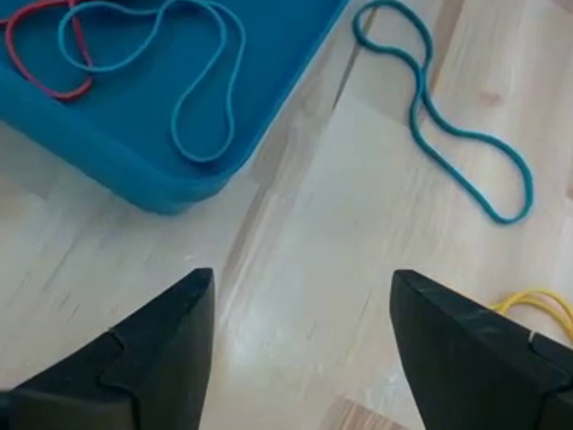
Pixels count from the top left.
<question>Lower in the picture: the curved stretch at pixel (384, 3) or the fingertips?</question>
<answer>In the picture, the fingertips appear lower than the curved stretch at pixel (384, 3).</answer>
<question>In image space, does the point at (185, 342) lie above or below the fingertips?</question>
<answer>In the photo, the point at (185, 342) is below the fingertips.</answer>
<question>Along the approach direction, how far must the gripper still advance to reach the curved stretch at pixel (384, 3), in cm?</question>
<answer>19.0 centimetres from the fingertips.</answer>
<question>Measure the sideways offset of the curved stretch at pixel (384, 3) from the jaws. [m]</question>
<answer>Something like 0.055 metres to the right.</answer>
